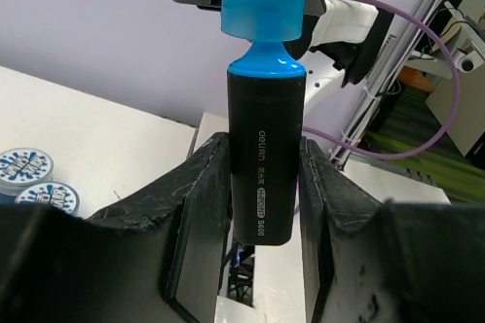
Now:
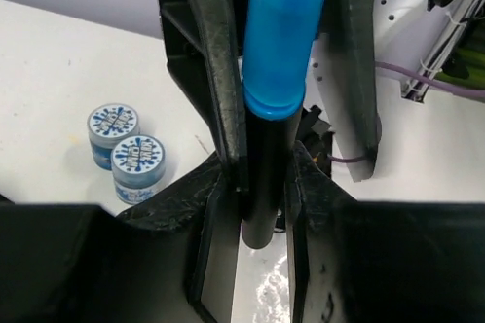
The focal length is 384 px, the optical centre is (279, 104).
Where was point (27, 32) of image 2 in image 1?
out of view
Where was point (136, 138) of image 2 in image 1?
[48, 185]
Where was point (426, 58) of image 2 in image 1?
[346, 128]
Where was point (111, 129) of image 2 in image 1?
[19, 174]
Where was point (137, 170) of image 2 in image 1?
hidden
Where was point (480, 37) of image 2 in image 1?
[392, 125]
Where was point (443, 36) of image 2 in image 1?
[361, 109]
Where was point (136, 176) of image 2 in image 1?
hidden
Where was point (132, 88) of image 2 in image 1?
[48, 137]
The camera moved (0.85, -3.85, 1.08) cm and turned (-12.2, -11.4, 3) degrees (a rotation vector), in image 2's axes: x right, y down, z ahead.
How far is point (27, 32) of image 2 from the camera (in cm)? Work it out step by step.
Same point in image 1: out of view, so can't triangulate
Estimated depth ≈ 67.8 cm
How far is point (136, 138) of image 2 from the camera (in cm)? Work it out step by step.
Same point in image 1: (48, 185)
Lens distortion: small
With the camera's turn undone = (48, 185) rotated by (12.2, 11.4, -3) degrees = (148, 107)
Disparity in y = 107 − 138 = -31 px
Pixels from centre = 107 − 104 = 3 px
Depth = (focal length × move down − pixels from centre × move ahead) ÷ disparity = (384 × (-3.85) − 3 × 1.08) ÷ (-31) = (-1478.4 − 3.24) ÷ (-31) = -1481.64 ÷ (-31) = 47.8 cm
